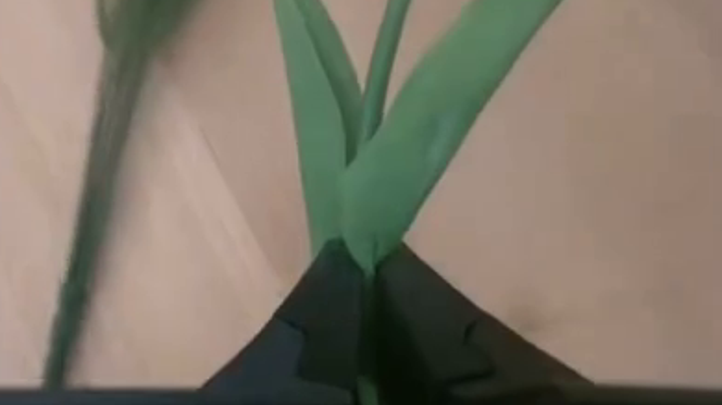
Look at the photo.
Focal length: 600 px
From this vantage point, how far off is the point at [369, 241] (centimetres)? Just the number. 10.4
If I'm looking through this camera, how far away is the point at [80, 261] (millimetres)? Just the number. 167
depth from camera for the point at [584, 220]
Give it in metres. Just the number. 0.175
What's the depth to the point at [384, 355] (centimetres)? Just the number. 8.1
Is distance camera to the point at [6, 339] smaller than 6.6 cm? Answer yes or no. no
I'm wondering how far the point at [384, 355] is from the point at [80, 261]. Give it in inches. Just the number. 4.8
